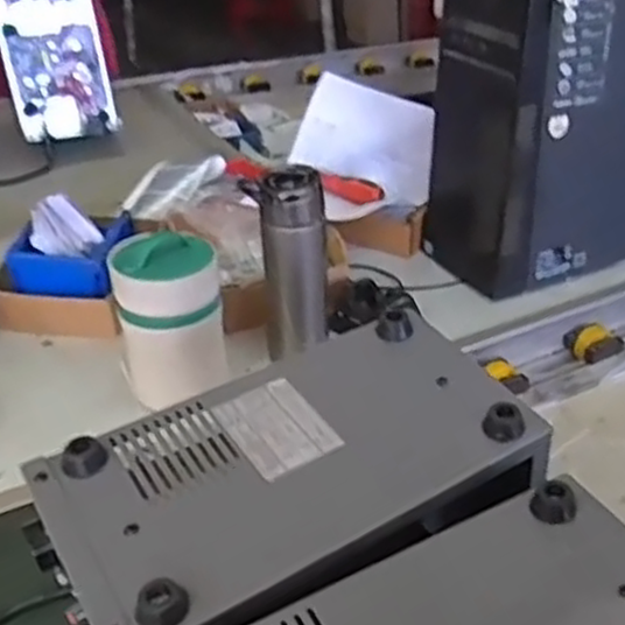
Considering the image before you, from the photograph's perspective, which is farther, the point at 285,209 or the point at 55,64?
the point at 55,64

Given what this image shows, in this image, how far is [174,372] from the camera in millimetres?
843

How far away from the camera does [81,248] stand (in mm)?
983

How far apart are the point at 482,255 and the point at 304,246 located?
10.81 inches

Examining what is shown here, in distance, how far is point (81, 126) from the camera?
4.860 ft

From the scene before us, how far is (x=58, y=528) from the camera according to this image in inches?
17.96

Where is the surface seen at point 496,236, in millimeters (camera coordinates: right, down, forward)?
(221, -91, 965)

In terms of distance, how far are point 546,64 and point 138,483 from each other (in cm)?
64.1

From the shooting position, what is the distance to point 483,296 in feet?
3.296

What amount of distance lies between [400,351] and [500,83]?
0.450 meters

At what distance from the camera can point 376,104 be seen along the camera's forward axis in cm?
119.3

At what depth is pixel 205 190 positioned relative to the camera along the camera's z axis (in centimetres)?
116.5

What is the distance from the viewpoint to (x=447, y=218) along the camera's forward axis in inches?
41.90

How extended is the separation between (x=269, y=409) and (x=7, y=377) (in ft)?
1.549

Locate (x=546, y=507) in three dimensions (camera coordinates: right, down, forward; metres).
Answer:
(0.127, 0.106, 0.428)

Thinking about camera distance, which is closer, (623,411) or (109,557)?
(109,557)

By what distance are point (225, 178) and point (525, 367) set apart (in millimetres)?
531

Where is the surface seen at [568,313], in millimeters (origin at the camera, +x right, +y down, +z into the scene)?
(323, 1, 1003)

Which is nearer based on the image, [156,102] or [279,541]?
[279,541]

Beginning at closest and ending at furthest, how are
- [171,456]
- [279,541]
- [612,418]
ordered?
[279,541], [171,456], [612,418]

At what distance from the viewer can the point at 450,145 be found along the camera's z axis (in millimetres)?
1026

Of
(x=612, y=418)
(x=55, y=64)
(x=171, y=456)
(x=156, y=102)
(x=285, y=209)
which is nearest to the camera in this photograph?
(x=171, y=456)

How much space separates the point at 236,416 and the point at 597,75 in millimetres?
625
